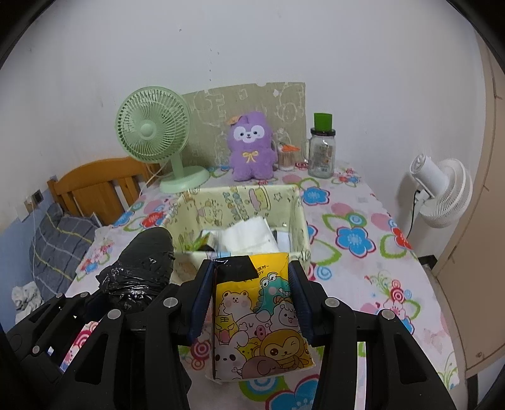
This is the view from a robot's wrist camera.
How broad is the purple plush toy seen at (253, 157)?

I'd put it at 12.4 cm.

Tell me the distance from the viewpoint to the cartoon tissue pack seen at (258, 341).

About 7.9 cm.

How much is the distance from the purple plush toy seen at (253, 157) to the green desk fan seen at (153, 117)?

Around 29.0 cm.

